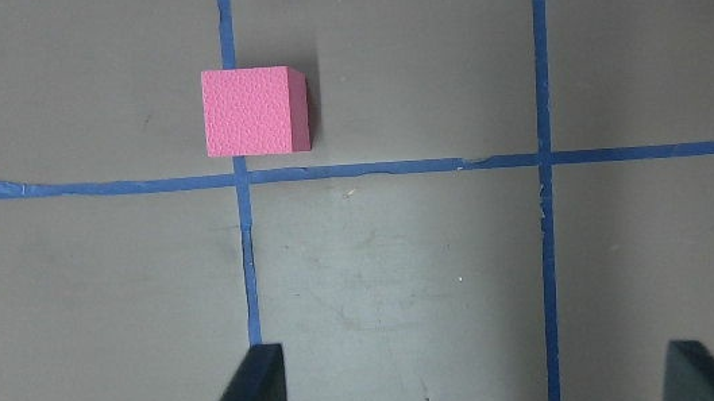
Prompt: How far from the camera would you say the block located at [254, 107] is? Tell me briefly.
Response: Roughly 43.0 cm.

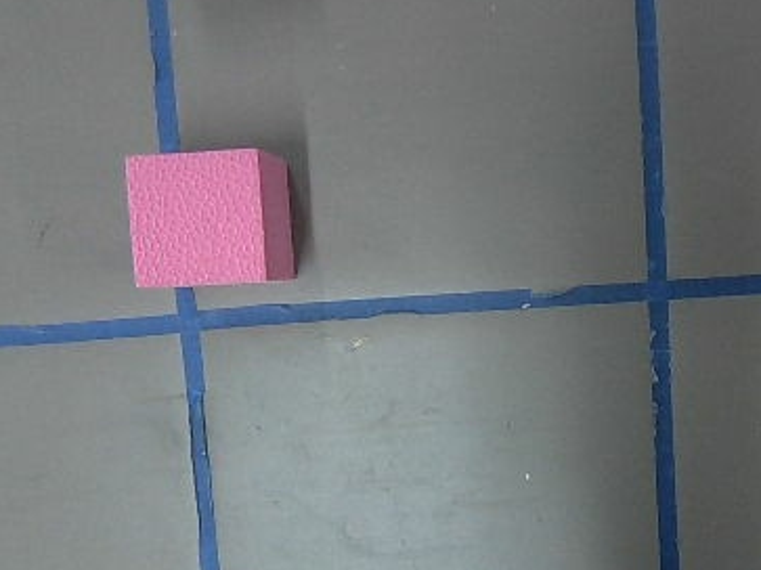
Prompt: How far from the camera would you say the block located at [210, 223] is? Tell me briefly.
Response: Roughly 43.4 cm.

